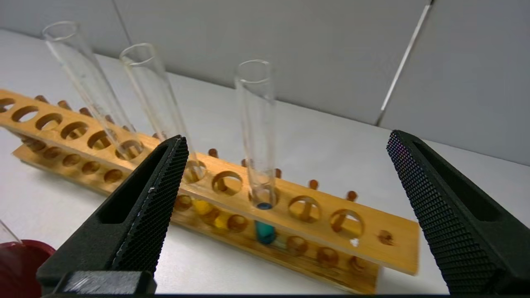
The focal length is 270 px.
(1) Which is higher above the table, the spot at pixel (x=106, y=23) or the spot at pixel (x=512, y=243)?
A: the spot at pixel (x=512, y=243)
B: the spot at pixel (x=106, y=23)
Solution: A
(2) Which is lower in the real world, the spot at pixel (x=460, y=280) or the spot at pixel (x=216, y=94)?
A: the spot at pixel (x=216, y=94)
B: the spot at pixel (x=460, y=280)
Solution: A
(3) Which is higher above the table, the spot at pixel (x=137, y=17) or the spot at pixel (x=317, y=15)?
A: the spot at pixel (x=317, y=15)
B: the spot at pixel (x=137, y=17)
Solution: A
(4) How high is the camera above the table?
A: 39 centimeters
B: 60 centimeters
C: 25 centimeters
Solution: C
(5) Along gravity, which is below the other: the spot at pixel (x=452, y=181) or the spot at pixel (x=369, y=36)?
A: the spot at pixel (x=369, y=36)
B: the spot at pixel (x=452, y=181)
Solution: A
